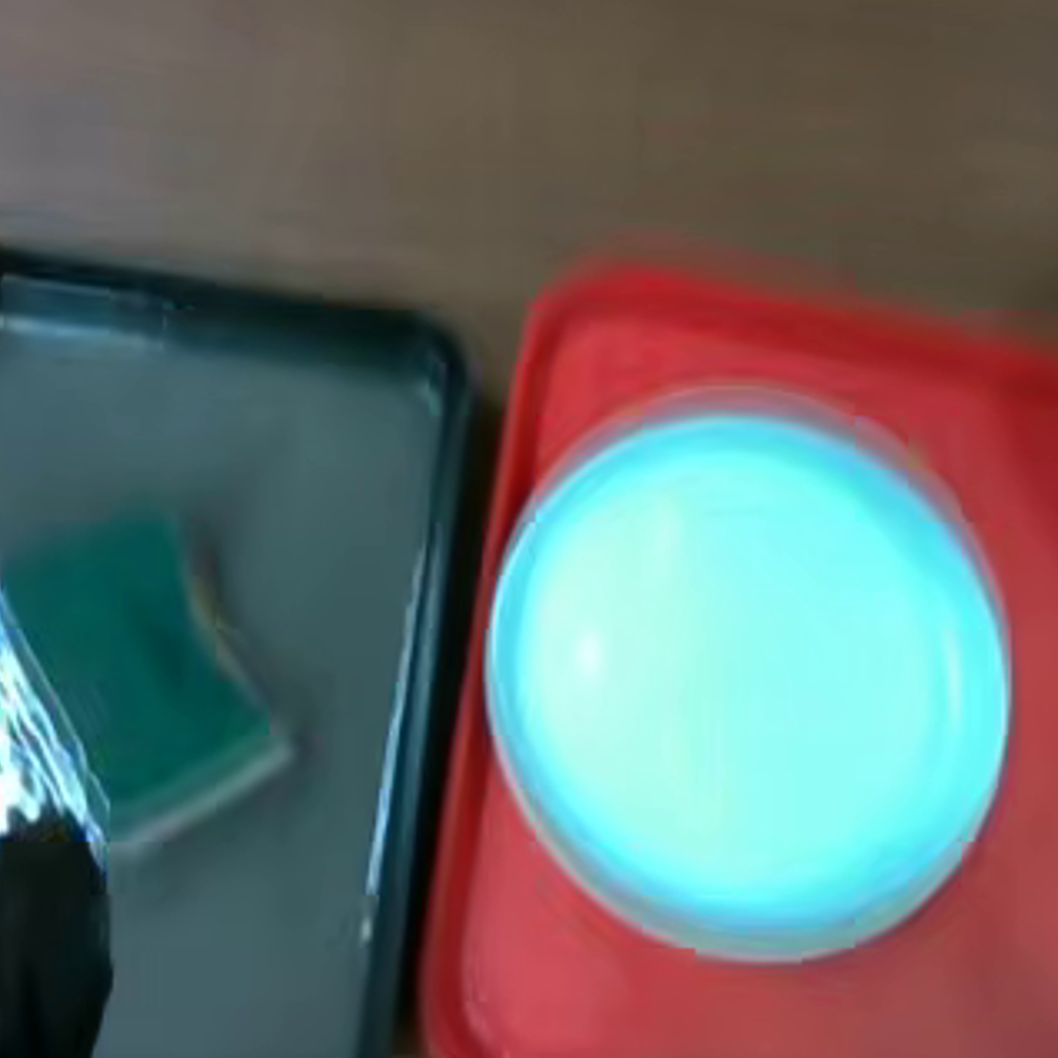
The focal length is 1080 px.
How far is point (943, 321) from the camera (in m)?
0.46
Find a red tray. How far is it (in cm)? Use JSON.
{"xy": [557, 996], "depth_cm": 34.1}
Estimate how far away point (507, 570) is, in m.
0.37
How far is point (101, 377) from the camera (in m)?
0.37
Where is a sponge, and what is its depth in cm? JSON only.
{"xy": [104, 593], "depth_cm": 33.3}
